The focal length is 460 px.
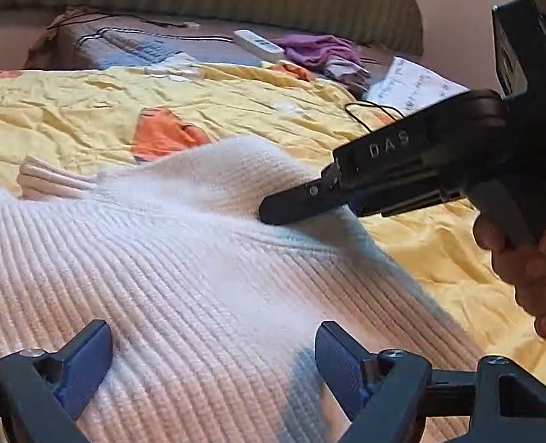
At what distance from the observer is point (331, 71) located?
1.16 meters

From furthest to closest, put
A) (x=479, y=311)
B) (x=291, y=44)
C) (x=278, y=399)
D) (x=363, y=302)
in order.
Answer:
(x=291, y=44)
(x=479, y=311)
(x=363, y=302)
(x=278, y=399)

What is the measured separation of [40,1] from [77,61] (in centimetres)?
39.3

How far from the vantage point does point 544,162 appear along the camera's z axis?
0.624 ft

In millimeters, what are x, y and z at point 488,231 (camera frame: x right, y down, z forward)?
(108, 5, 214)

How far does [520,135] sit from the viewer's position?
0.603 ft

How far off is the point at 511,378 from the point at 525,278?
0.450 feet

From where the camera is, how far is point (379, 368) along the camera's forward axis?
0.10 m

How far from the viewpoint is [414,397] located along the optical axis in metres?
0.08

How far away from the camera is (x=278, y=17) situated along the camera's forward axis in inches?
65.76

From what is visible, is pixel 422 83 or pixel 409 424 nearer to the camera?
pixel 409 424

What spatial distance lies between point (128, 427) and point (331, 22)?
194.8 centimetres

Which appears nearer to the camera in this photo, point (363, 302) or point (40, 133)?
point (363, 302)

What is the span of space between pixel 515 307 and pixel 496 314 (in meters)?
0.04

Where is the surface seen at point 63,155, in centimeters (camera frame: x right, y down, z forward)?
(-19.8, -6.3, 40.8)

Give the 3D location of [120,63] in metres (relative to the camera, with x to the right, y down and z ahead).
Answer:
(-0.304, -0.323, 0.868)

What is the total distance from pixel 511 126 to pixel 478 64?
2153 millimetres

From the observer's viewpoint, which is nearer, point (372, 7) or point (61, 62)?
point (61, 62)

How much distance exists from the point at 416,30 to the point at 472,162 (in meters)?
2.25

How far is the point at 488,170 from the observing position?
198 mm

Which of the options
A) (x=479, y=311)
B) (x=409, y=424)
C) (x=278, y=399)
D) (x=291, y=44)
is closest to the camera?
(x=409, y=424)

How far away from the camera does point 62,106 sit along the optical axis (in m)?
0.52

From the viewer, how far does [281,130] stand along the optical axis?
60.0 cm
